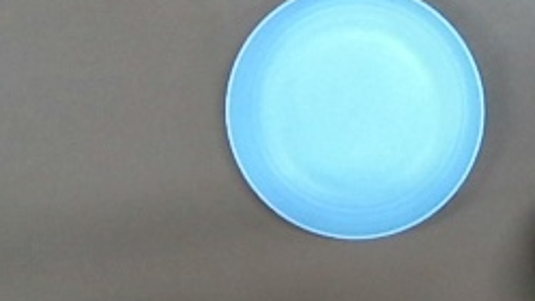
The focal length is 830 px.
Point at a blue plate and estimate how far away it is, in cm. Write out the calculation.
Pixel: (353, 91)
Edge pixels: (226, 110), (484, 110)
Apparent span = 484 − 226 = 258 px
Real span ≈ 19.8 cm
Depth = focal length × real span / apparent span = 830 × 19.8 / 258 = 63.7 cm
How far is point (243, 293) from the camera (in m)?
0.680
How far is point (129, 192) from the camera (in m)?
0.674
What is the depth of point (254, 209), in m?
0.673
